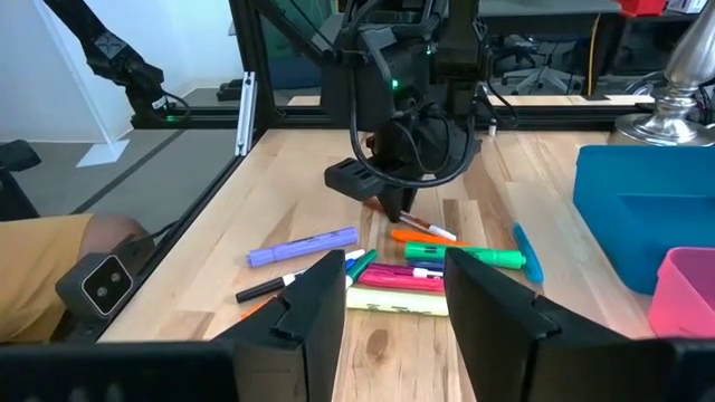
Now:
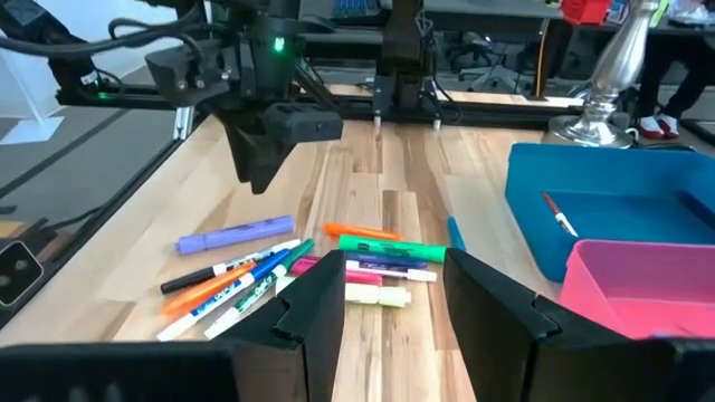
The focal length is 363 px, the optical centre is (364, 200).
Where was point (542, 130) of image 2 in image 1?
[607, 130]
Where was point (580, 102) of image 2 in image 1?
[648, 98]
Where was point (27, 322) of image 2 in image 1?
[121, 330]
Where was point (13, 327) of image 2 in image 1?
[109, 335]
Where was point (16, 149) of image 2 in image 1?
[89, 170]
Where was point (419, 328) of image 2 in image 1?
hidden
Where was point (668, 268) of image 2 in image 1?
out of view
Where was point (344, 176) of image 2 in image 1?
hidden
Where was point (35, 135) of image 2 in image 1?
[105, 157]
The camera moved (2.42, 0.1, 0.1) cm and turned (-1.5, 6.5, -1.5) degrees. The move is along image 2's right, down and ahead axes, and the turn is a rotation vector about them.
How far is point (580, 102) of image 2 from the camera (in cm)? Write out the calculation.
In image 1: (648, 98)
Lens distortion: small
Without the rotation = (648, 98) rotated by (1.5, -6.5, 1.5) degrees = (591, 102)
Parallax in x = 591 - 580 = 11 px
Pixels from centre = 591 - 364 = 227 px
Depth = (focal length * move right - pixels from centre * move ahead) / parallax = (363 * 2.42 - 227 * 0.1) / 11 = (878.46 - 22.7) / 11 = 855.76 / 11 = 77.8 cm
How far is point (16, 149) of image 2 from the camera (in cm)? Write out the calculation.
In image 1: (89, 170)
Lens distortion: small
Without the rotation = (89, 170) rotated by (1.5, -6.5, 1.5) degrees = (18, 148)
Parallax in x = 18 - 16 = 2 px, too small to triangulate
Depth: about 211.6 cm
